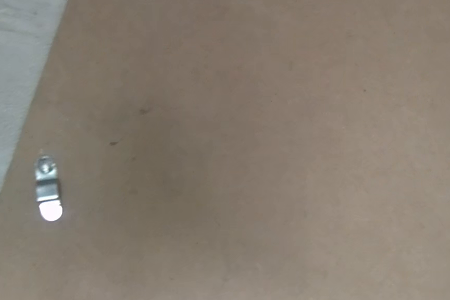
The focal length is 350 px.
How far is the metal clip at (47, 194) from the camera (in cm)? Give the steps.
Actual size ≈ 2.5 cm
Opposite edges: (43, 156), (51, 221)
Size in pixels = √((51 − 43)² + (221 − 156)²) = 65 px
Distance from the camera = focal length × actual size / size in pixels = 350 × 2.5 / 65 = 13.5 cm
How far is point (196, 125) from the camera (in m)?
0.14
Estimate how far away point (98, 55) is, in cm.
13.8
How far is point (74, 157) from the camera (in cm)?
13.9
